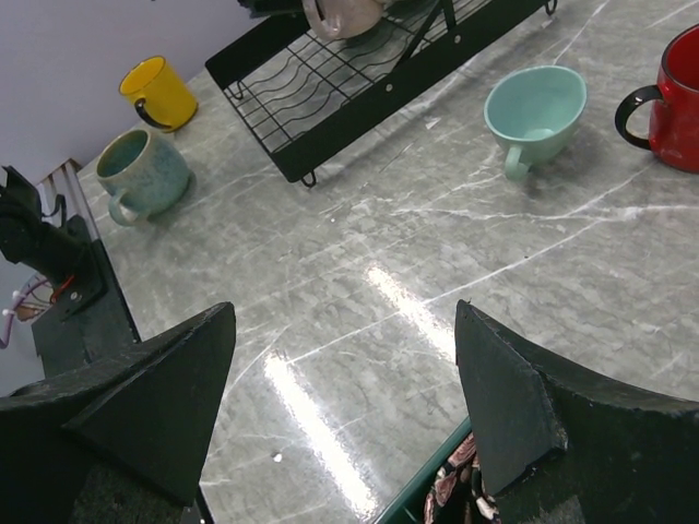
Prompt: A list sorted from nearest to farthest from the camera puts the teal mug seen at (144, 174) before the red mug seen at (673, 131). Is that order correct or wrong?
Response: wrong

Prompt: If this photo were rotated 180 degrees, would the yellow mug seen at (161, 98) end up right of centre?
Response: yes

Prompt: Does the yellow mug seen at (161, 98) miss out on being the more distant of it and the red mug seen at (673, 131) from the lens?
Response: no

Prompt: Sharing only one half of the picture, right or left, which half would mostly show the small teal cup seen at (535, 106)?
Response: right

Prompt: Which direction should the red mug seen at (673, 131) be nudged, right or left, to bring it sideways toward the small teal cup seen at (535, 106) in the picture?
Response: left

Prompt: If two balls were rolled at equal speed straight from the camera, one to the yellow mug seen at (161, 98) and one to the small teal cup seen at (535, 106), which object would be hit later, the small teal cup seen at (535, 106) or the yellow mug seen at (161, 98)?
Response: the yellow mug

